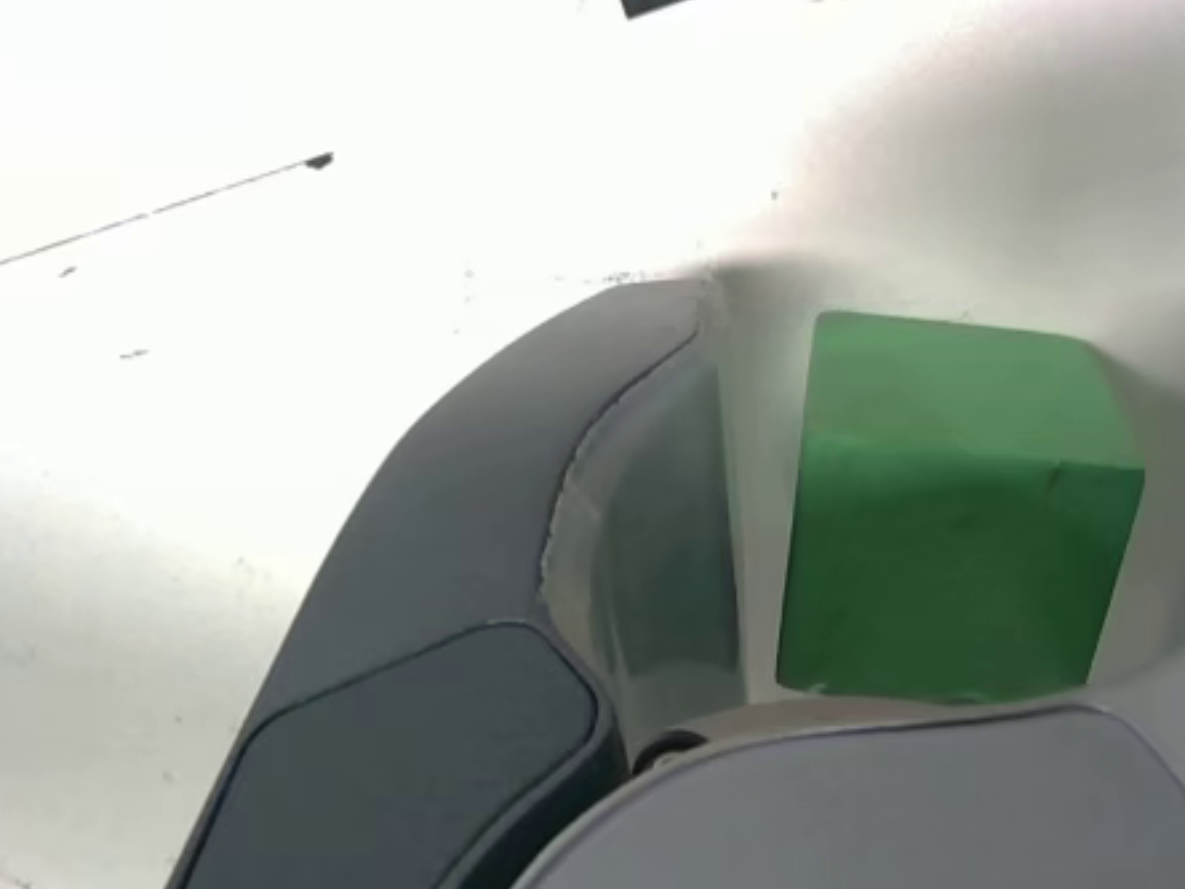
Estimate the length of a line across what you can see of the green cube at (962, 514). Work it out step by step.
Real span ≈ 3.8 cm
Edge pixels: (797, 497), (1128, 533)
Apparent span = √((1128 - 797)² + (533 - 497)²) = 333 px
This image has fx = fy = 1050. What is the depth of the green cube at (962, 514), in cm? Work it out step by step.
Depth = focal length · real span / apparent span = 1050 · 3.8 / 333 = 12.0 cm
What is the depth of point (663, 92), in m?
0.146
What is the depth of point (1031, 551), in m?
0.120
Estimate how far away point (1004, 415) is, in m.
0.127
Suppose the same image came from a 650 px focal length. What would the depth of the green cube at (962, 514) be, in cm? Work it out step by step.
Depth = focal length · real span / apparent span = 650 · 3.8 / 333 = 7.4 cm
